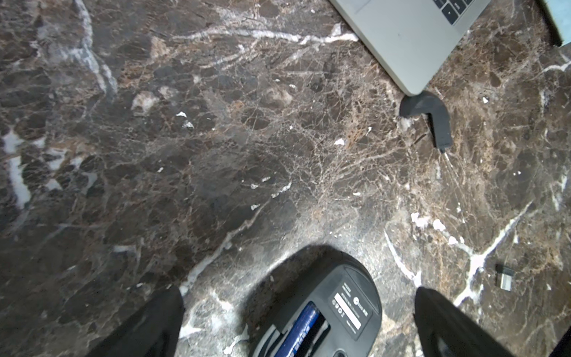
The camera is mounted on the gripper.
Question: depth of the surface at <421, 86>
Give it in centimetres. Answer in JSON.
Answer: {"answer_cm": 20.8}

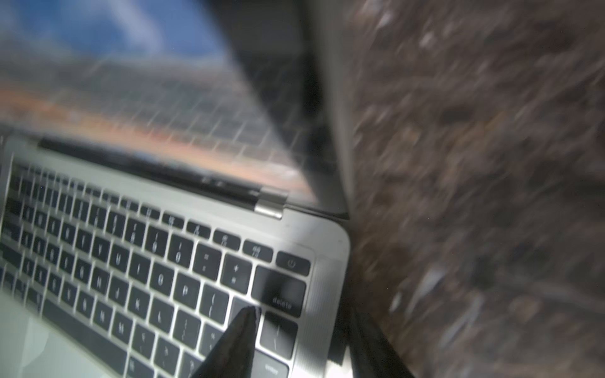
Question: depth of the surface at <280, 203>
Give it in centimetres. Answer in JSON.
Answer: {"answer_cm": 10.7}

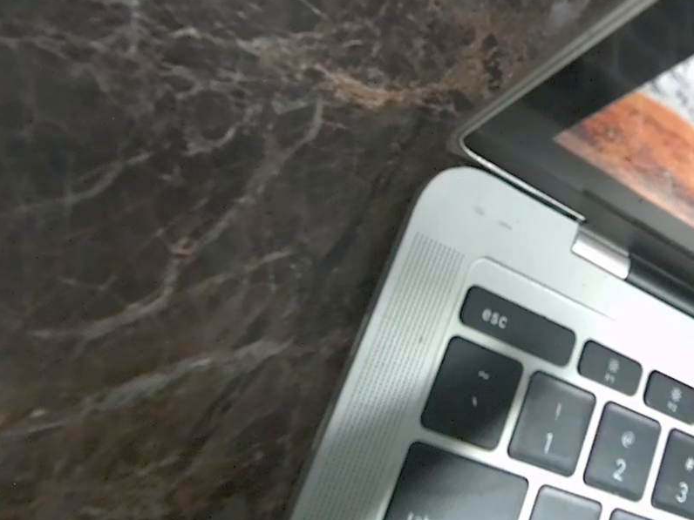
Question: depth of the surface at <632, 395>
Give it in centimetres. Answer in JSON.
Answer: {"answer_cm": 11.7}

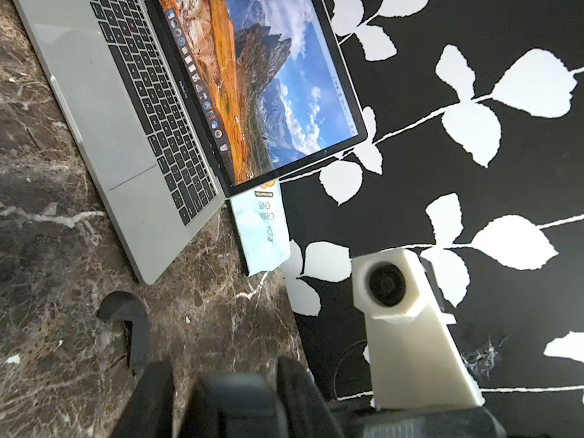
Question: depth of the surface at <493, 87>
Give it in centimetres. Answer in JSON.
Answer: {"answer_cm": 64.1}

